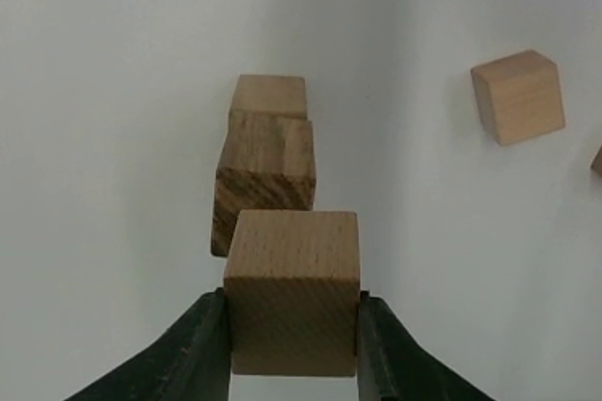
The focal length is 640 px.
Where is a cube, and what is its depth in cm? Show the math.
Pixel: (294, 262)
Edge pixels: (290, 375), (293, 212)
Apparent span = √((293 − 290)² + (375 − 212)²) = 163 px
True span ≈ 3.9 cm
Distance = focal length × true span ÷ apparent span = 640 × 3.9 ÷ 163 = 15.3 cm
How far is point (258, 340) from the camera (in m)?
0.15
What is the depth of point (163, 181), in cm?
31.2
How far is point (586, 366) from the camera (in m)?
0.37
